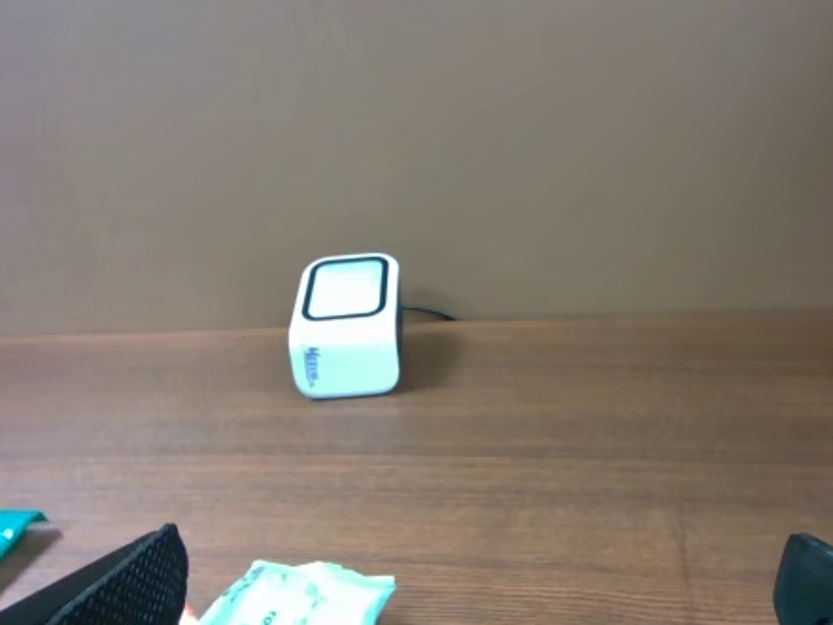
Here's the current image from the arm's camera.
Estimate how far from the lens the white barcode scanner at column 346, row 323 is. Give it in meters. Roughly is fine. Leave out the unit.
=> 0.51
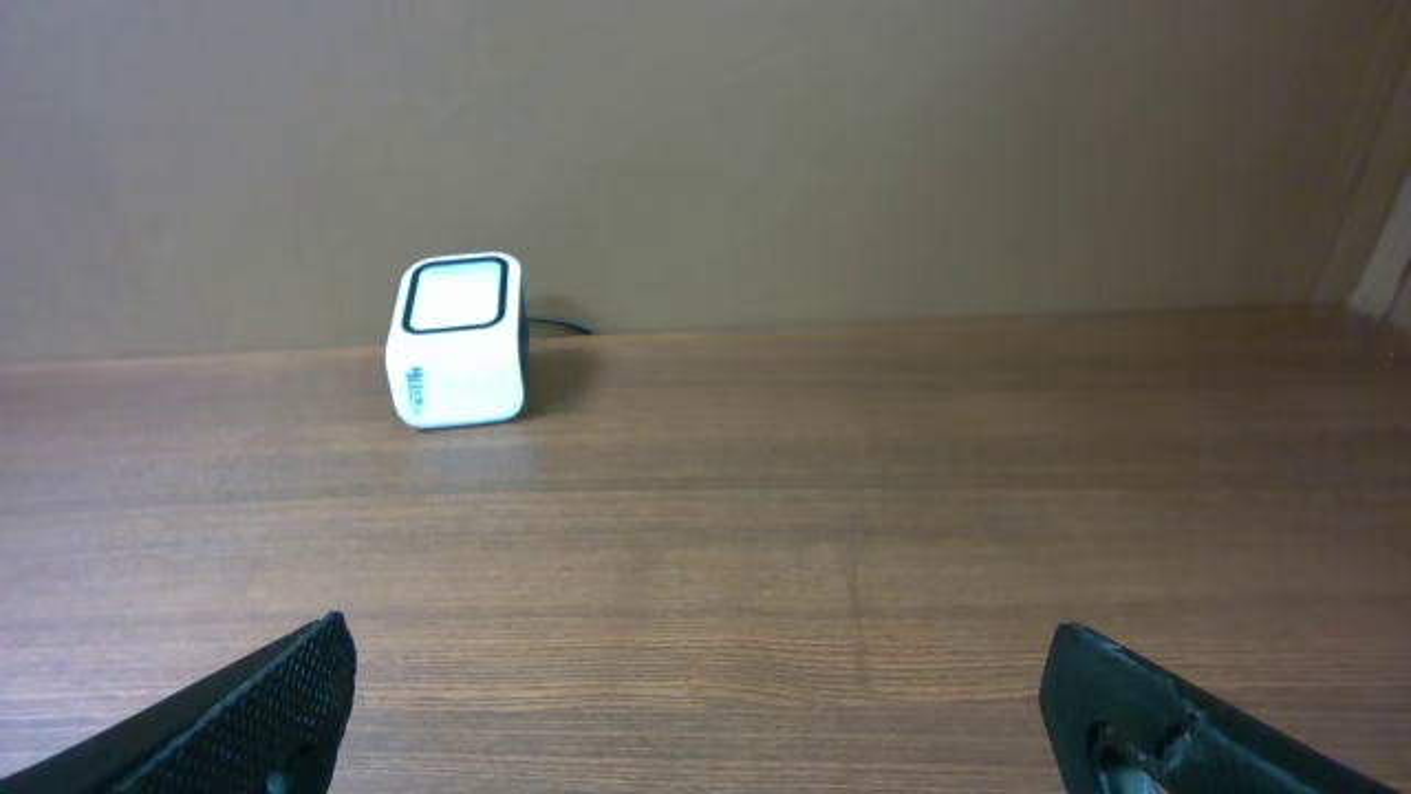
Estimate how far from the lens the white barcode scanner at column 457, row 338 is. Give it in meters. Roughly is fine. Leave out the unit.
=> 0.49
